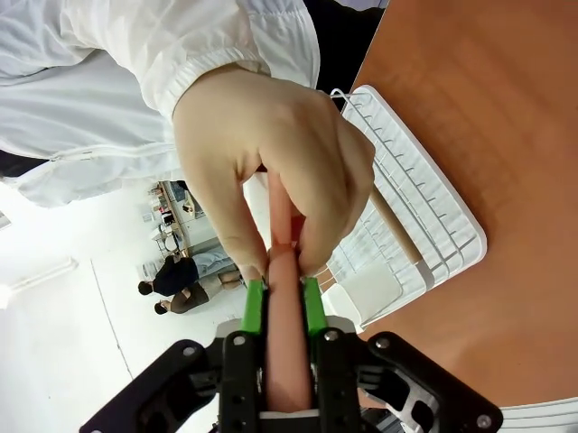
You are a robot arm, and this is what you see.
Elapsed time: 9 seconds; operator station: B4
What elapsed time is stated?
The stated elapsed time is 9 seconds.

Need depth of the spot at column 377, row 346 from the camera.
Roughly 0.101 m.

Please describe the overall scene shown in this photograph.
A person in a white jacket is holding a pinkish object that is also gripped by a black gripper with green fingertips. A white wire rack stands on a brown surface beside the hand. In the background, two people with dark hair are visible in a room with white walls.

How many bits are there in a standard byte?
Eight bits.

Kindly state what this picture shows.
The picture shows a hand and a mechanical gripper both holding a pinkish object next to a white wire rack on a brown surface.

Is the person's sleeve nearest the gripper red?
No, it is white.

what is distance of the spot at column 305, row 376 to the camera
Roughly 0.101 m from the viewpoint.

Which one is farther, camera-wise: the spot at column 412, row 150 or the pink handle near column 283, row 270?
That would be the spot at column 412, row 150.

